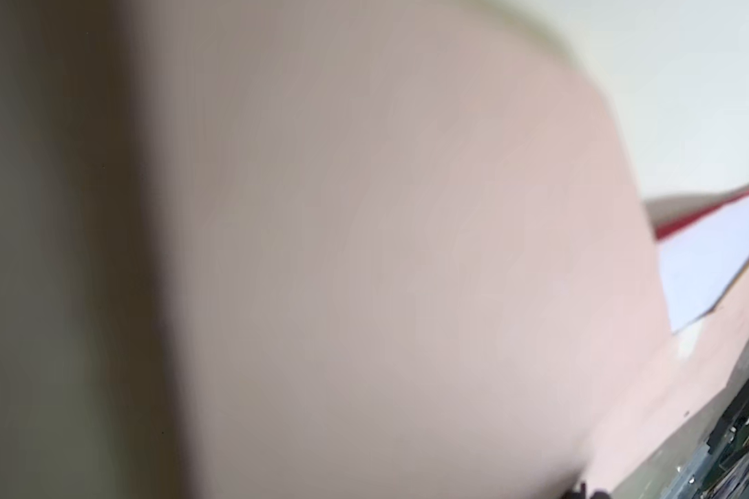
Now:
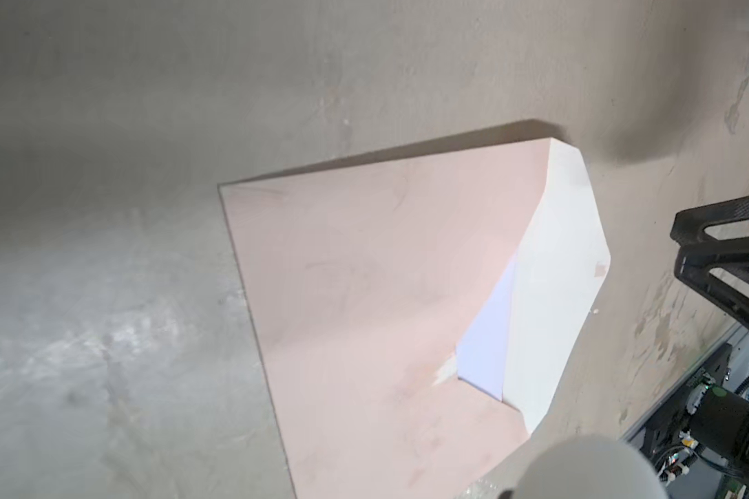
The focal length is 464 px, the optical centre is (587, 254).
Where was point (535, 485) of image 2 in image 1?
moved
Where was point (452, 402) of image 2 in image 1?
out of view
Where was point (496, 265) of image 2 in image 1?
out of view
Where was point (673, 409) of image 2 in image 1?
out of view
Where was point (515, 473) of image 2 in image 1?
out of view
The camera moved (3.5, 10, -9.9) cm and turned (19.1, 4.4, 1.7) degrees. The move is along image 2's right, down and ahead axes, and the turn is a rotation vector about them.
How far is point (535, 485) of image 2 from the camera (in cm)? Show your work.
In image 1: it moved, so can't triangulate
Depth by eye ≈ 6.8 cm
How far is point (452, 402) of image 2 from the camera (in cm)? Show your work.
In image 1: out of view, so can't triangulate
Depth by eye ≈ 20.6 cm
